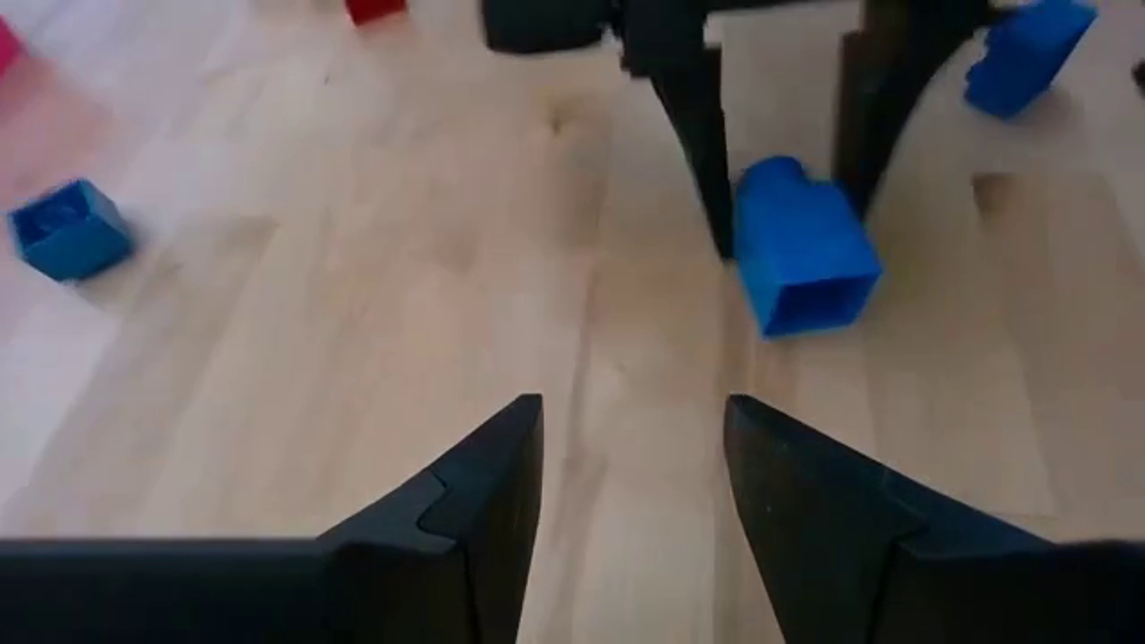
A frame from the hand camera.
Question: Which way should a virtual pan shift the view, left or right, so that the small blue block seen at column 805, row 251 drifts toward the centre?
(A) right
(B) left
Answer: (A)

Question: If you edit the photo so the blue brick seen at column 1031, row 43 and the small blue block seen at column 805, row 251 trade places, would the blue brick seen at column 1031, row 43 then be on the right or left of the small blue block seen at column 805, row 251?
(A) right
(B) left
Answer: (B)

